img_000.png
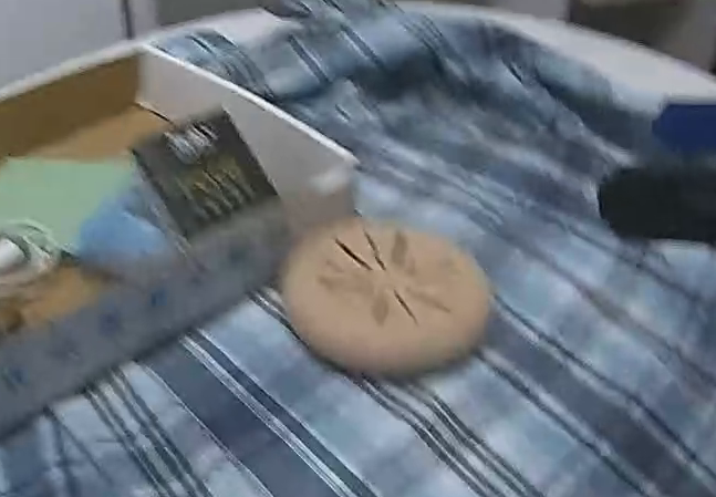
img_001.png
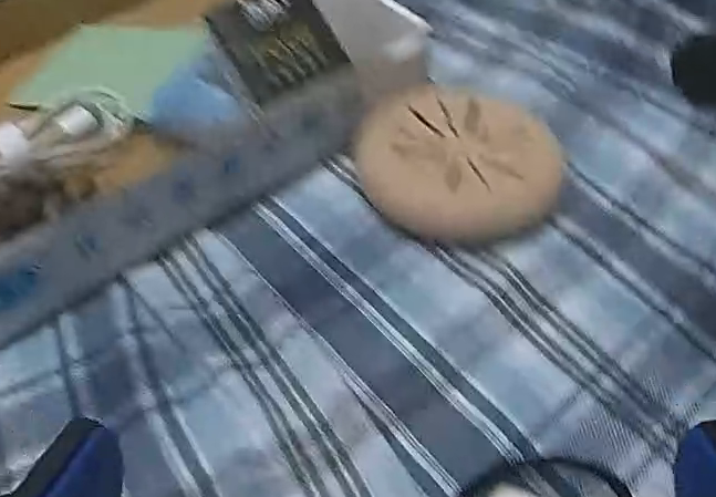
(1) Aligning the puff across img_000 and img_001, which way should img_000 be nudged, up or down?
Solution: up
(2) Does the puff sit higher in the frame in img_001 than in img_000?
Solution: yes
